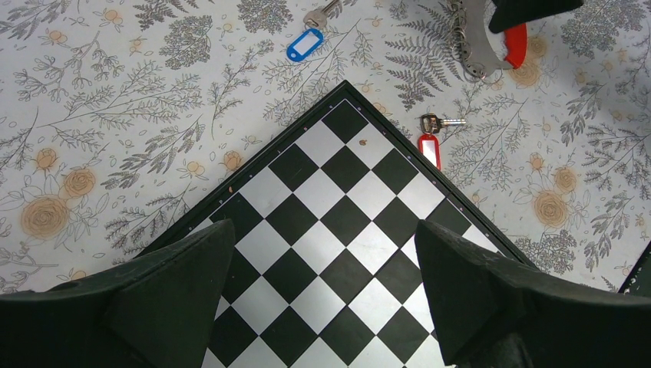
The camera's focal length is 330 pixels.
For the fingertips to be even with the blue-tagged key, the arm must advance 28 cm.
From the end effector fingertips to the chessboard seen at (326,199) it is 16 cm.
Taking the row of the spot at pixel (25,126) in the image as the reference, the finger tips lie below it.
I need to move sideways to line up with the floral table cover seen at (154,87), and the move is 18 cm to the left.
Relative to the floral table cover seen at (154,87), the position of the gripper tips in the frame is lower.
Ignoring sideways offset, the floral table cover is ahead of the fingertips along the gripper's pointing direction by 21 cm.
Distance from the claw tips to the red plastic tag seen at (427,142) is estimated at 25 cm.
